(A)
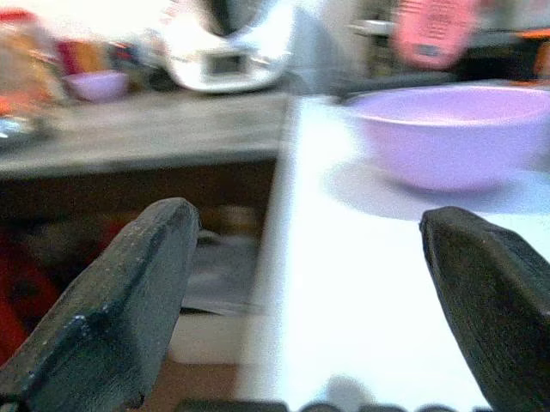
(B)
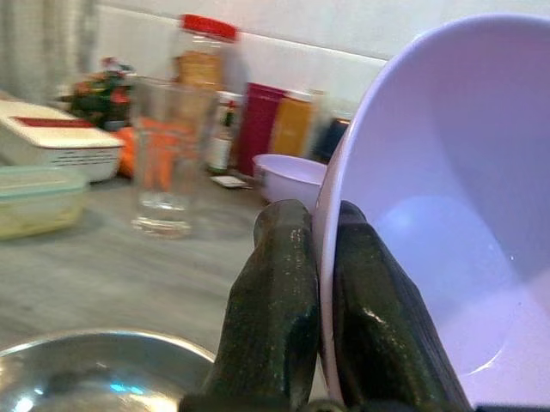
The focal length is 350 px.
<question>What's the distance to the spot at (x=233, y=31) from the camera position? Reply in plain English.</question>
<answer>The spot at (x=233, y=31) sits about 24.5in away.</answer>
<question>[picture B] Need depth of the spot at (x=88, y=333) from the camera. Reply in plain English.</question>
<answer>It's about 7.0in away.</answer>
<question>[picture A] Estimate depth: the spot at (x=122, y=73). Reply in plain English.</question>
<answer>Close to 39.8in.</answer>
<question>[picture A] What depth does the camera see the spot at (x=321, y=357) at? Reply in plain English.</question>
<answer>Its depth is about 5.6in.</answer>
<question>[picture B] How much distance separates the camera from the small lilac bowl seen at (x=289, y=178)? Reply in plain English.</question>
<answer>The camera is 17.8in from the small lilac bowl seen at (x=289, y=178).</answer>
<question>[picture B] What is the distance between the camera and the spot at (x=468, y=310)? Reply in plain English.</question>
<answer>About 5.4in from the camera.</answer>
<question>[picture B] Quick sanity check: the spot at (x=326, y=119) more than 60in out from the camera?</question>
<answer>no</answer>
